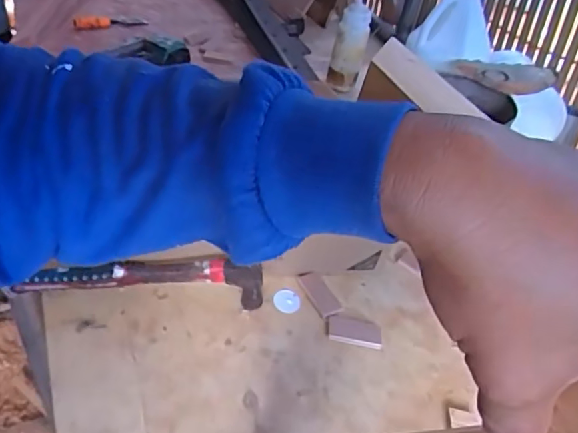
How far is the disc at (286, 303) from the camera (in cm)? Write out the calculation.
Edge pixels: (272, 302), (300, 302)
Actual size ≈ 3.8 cm
Apparent size = 300 - 272 = 28 px
Focal length ≈ 530 px
Depth = focal length * actual size / apparent size = 530 * 3.8 / 28 = 71.9 cm
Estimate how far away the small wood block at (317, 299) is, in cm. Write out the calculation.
Edge pixels: (305, 274), (333, 314)
Actual size ≈ 6.8 cm
Apparent size = sqrt((333 - 305)^2 + (314 - 274)^2) = 49 px
Depth = focal length * actual size / apparent size = 530 * 6.8 / 49 = 73.6 cm
